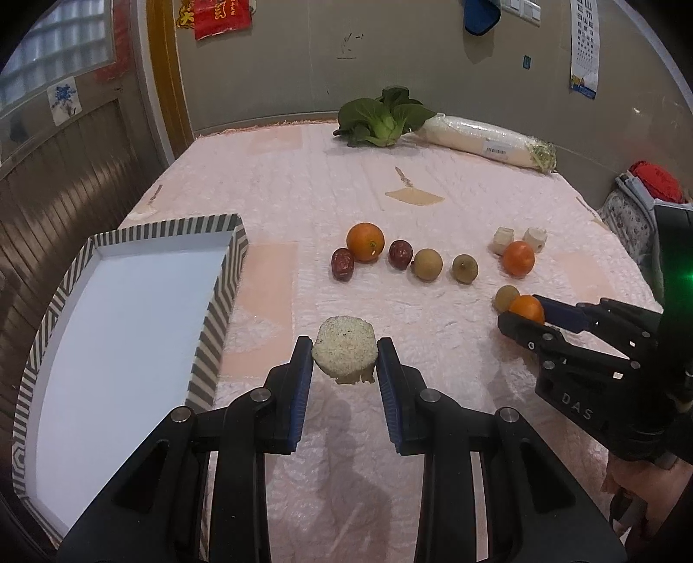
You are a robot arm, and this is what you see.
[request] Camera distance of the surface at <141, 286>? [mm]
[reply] 212 mm, roughly.
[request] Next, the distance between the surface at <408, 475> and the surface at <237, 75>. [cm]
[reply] approx 84.4 cm
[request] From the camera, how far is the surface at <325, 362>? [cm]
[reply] Estimated at 11.0 cm.
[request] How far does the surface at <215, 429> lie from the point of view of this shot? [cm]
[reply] I'd estimate 6.6 cm.
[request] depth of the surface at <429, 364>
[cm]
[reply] The depth is 17.3 cm.
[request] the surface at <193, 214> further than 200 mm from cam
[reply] Yes
